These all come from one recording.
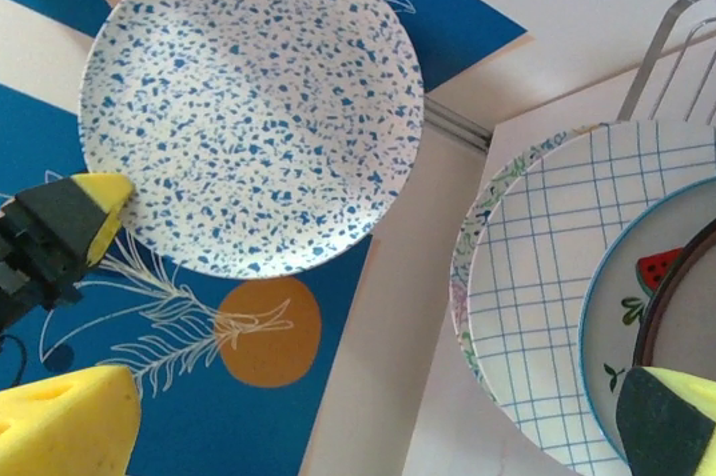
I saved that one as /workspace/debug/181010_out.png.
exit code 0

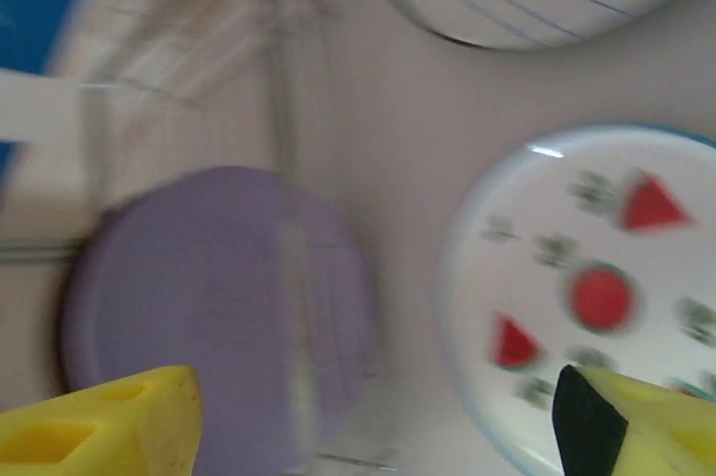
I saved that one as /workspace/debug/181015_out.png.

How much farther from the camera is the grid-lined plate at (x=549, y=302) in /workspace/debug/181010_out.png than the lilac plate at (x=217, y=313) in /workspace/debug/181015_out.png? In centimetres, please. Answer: 5.3 cm
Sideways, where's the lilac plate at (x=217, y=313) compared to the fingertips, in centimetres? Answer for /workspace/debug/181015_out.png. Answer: left 9.7 cm
